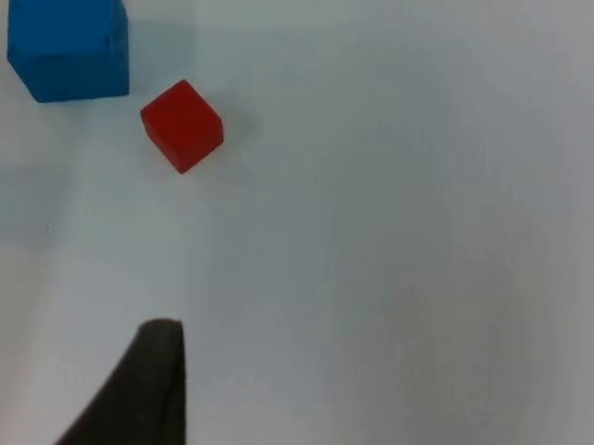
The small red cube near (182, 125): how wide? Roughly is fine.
33 millimetres
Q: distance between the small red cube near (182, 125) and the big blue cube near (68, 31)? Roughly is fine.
69 millimetres
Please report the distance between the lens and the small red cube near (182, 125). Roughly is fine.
362 millimetres
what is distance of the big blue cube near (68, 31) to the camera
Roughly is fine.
359 millimetres
